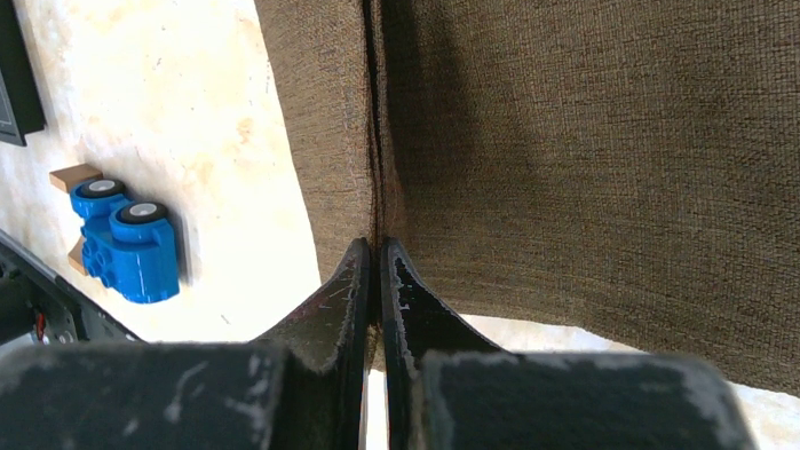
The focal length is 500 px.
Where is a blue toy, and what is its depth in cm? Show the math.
Pixel: (126, 229)
Endpoints: (82, 249), (173, 231)
Span in the image = sqrt((173 - 82)**2 + (249 - 231)**2) = 93 px
Real span ~ 5.6 cm
Distance = focal length * real span / span in the image = 500 * 5.6 / 93 = 30.1 cm
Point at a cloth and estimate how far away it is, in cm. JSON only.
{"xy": [557, 63], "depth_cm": 13.9}
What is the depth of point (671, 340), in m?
0.138
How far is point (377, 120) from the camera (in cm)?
15.1
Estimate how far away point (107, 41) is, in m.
0.291
